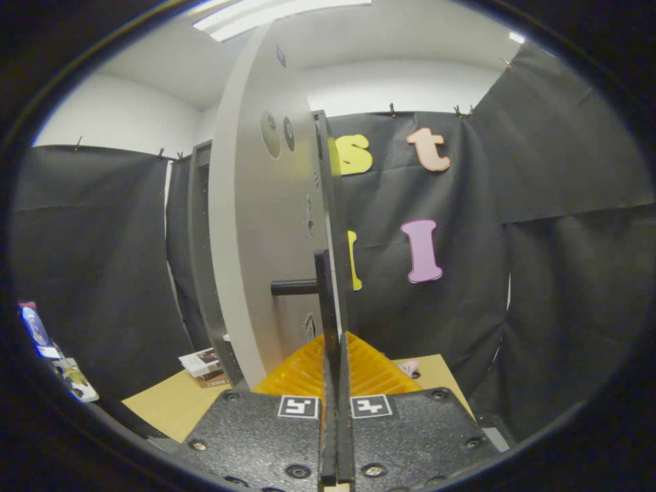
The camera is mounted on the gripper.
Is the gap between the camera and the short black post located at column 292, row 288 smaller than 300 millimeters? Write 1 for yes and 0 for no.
1
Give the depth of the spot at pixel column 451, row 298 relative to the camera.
~902 millimeters.
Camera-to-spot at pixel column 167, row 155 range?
~1080 millimeters.
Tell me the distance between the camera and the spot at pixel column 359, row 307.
~985 millimeters.
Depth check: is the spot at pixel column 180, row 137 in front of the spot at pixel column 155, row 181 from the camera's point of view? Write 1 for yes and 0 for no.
0
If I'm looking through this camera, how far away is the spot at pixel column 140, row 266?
~896 millimeters.
